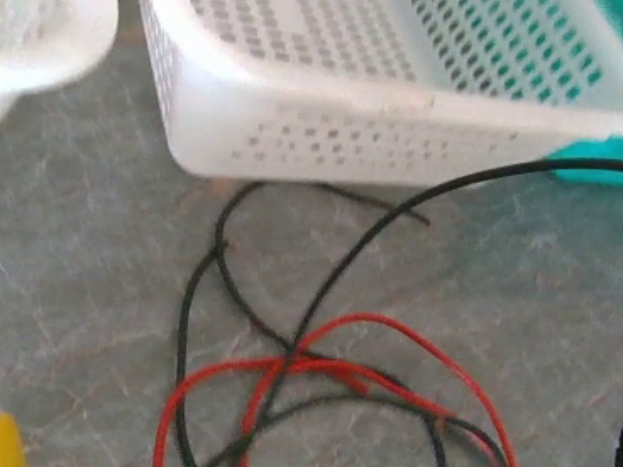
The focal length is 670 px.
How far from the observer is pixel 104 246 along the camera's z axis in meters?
0.274

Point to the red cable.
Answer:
(366, 318)

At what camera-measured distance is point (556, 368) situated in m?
0.353

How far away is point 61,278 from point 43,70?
0.108 meters

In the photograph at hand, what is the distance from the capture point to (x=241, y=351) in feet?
0.907

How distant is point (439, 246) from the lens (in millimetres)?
363

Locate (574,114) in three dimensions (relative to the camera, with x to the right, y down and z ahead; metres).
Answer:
(0.115, -0.052, 0.288)

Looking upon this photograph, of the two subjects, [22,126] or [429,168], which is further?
[429,168]

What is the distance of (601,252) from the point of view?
16.90 inches

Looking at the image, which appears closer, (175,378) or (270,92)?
(270,92)

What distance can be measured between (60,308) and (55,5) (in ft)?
0.364

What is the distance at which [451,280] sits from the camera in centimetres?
35.4

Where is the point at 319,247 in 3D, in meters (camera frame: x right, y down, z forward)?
(0.004, 0.007, 0.325)

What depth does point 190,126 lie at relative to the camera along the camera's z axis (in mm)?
270

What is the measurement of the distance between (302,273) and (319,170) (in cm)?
4.9

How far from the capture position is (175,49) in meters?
0.242

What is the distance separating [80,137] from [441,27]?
0.838 ft

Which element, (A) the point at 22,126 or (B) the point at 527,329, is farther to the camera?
(B) the point at 527,329
